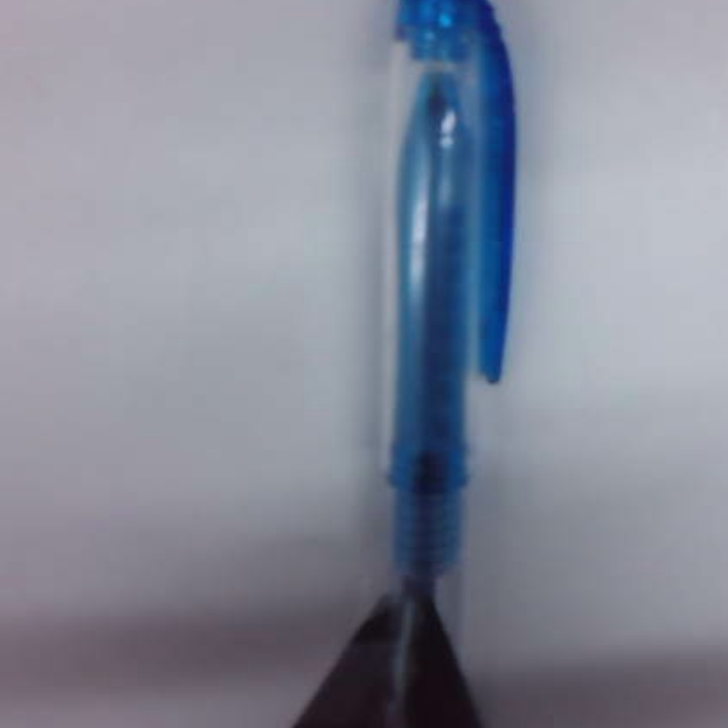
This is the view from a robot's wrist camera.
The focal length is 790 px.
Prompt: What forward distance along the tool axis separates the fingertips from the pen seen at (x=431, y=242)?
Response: Estimated 3.1 centimeters.

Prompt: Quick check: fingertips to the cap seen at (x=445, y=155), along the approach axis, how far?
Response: 3.4 centimeters.

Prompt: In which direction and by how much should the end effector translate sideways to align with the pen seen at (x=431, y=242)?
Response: 0.2 centimeters to the right, more or less.

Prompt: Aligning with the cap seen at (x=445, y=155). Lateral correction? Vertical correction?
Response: I'd say 0.4 centimeters to the right and 4.6 centimeters up.

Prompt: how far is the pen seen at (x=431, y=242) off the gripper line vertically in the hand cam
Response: Should be 3.5 centimeters up.

